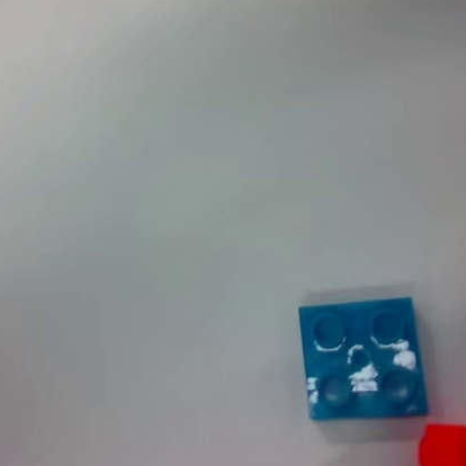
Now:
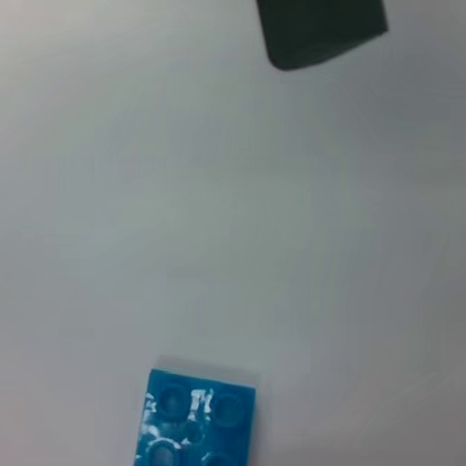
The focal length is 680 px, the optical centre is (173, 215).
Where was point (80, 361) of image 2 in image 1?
[230, 319]
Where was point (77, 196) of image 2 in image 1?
[181, 169]
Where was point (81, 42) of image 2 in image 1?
[143, 27]
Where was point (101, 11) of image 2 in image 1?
out of view
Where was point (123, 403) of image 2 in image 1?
[282, 347]
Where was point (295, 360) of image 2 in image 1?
[445, 258]
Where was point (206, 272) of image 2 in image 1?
[326, 200]
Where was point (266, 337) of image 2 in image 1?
[406, 244]
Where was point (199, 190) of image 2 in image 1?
[295, 124]
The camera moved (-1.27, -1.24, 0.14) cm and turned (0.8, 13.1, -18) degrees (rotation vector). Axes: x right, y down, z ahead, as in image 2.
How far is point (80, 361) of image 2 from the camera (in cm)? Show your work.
Match in image 1: (230, 319)
Lens distortion: small
Without the rotation = (230, 319) rotated by (-0.8, -13.1, 18) degrees = (39, 318)
Disparity in y = 318 − 361 = -43 px
Pixels from centre = 318 − 215 = 103 px
Depth = (focal length × move down − pixels from centre × move ahead) ÷ disparity = (680 × (-1.24) − 103 × 0.14) ÷ (-43) = (-843.2 − 14.42) ÷ (-43) = -857.62 ÷ (-43) = 19.9 cm
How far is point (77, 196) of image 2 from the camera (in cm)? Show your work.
Match in image 1: (181, 169)
Lens distortion: small
Without the rotation = (181, 169) rotated by (-0.8, -13.1, 18) degrees = (39, 158)
Disparity in x = 39 − 77 = -38 px
Pixels from centre = 39 − 173 = -134 px
Depth = (focal length × move right − pixels from centre × move ahead) ÷ disparity = (680 × (-1.27) − (-134) × 0.14) ÷ (-38) = (-863.6 − (-18.76)) ÷ (-38) = -844.84 ÷ (-38) = 22.2 cm
